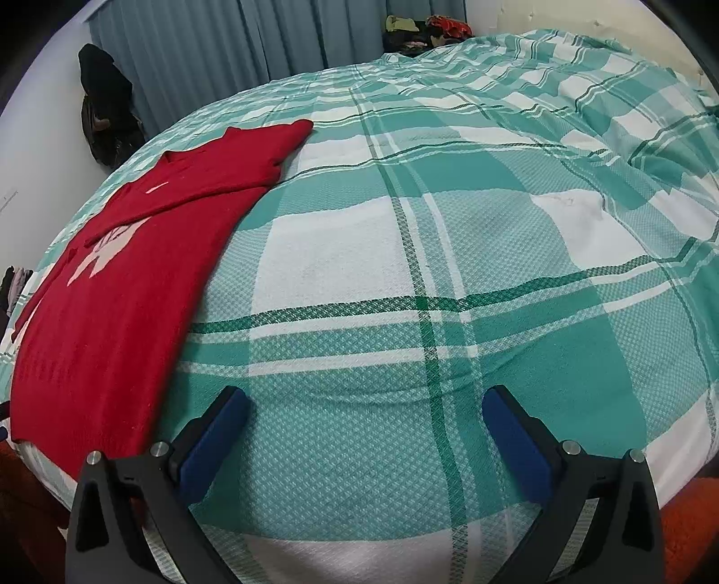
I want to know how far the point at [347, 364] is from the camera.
9.9 cm.
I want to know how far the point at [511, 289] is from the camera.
11.1 cm.
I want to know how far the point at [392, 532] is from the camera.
6.8 cm.
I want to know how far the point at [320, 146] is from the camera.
26.6 cm.
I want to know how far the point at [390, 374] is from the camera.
9.5 cm.
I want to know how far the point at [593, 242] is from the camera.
12.1 cm.
